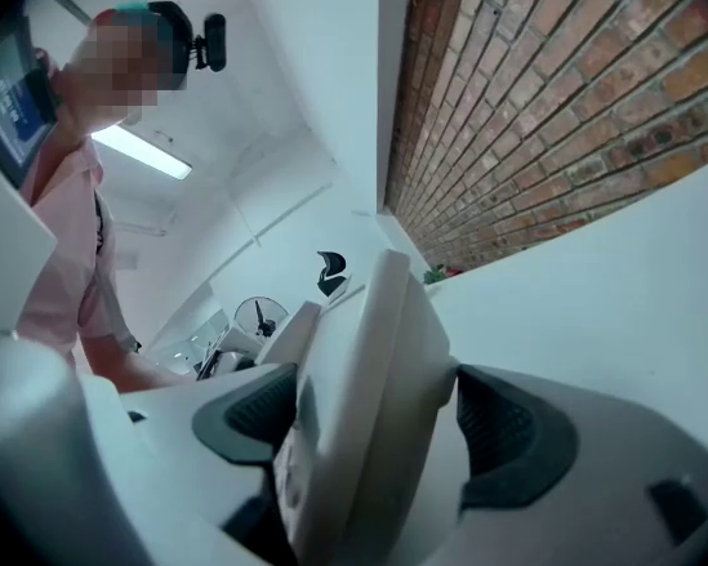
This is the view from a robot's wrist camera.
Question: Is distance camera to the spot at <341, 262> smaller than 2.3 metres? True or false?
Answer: true

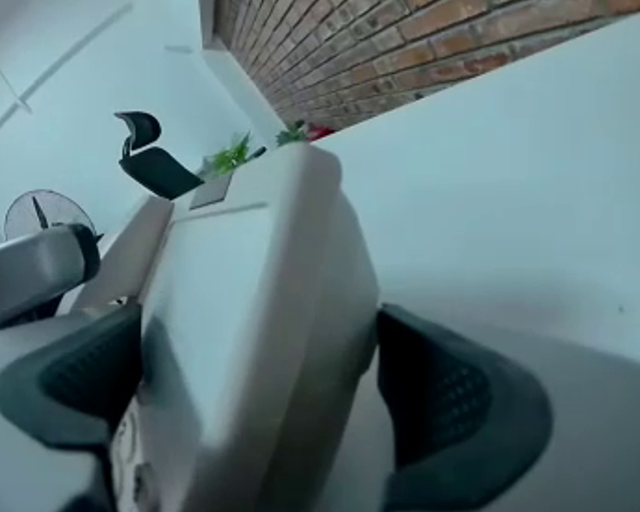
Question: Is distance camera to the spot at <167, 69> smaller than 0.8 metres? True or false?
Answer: false

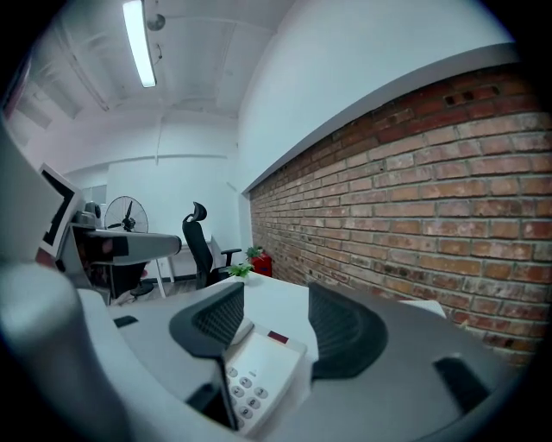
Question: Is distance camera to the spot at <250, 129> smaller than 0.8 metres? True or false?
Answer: false

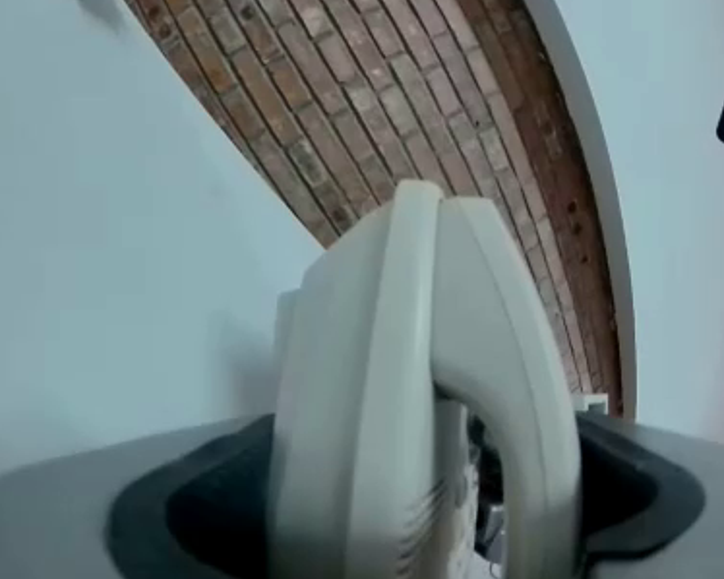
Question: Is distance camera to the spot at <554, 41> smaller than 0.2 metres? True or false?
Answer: false

